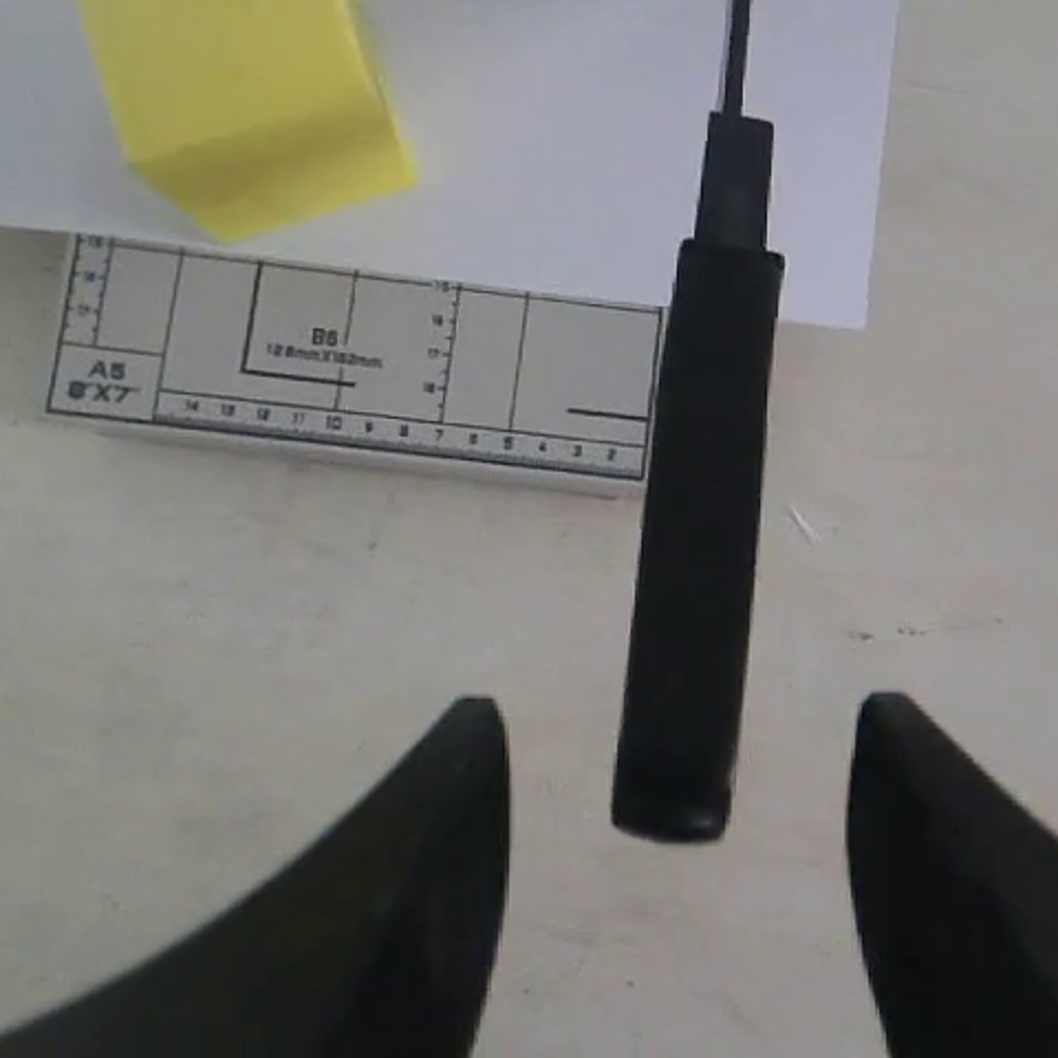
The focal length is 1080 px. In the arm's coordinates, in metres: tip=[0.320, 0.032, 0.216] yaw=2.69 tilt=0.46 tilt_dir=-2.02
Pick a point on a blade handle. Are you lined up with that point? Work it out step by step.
Blade handle: pixel (704, 554)
Spot straight below the gripper: (676, 726)
Gap right in the picture ~ 0.004 m
Gap up in the picture ~ 0.026 m
Picture right, in the arm's axes = (cos(yaw), sin(yaw)) = (cos(2.69), sin(2.69)) = (-0.900, 0.436)
Picture up, in the arm's axes = (-sin(yaw), cos(yaw)) = (-0.436, -0.900)
Move = gap right * picture right + gap up * picture up = 0.004 * (-0.900, 0.436) + 0.026 * (-0.436, -0.900) = (-0.015, -0.022) m
Target = tip + move = (0.320, 0.032) + (-0.015, -0.022) = (0.305, 0.010) m
Length of the move = sqrt((-0.015)**2 + (-0.022)**2) = 0.027 m
Lined up (within 0.02 m)? 0.027 >= 0.02, so no
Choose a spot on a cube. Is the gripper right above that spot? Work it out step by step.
Cube: pixel (252, 98)
Spot straight below the gripper: (676, 726)
Gap right in the picture ~ -0.103 m
Gap up in the picture ~ 0.138 m
Picture right, in the arm's axes = (cos(yaw), sin(yaw)) = (cos(2.69), sin(2.69)) = (-0.900, 0.436)
Picture up, in the arm's axes = (-sin(yaw), cos(yaw)) = (-0.436, -0.900)
Move = gap right * picture right + gap up * picture up = -0.103 * (-0.900, 0.436) + 0.138 * (-0.436, -0.900) = (0.033, -0.169) m
Target = tip + move = (0.320, 0.032) + (0.033, -0.169) = (0.353, -0.137) m
Length of the move = sqrt(0.033**2 + (-0.169)**2) = 0.172 m
Lined up (within 0.02 m)? 0.172 >= 0.02, so no
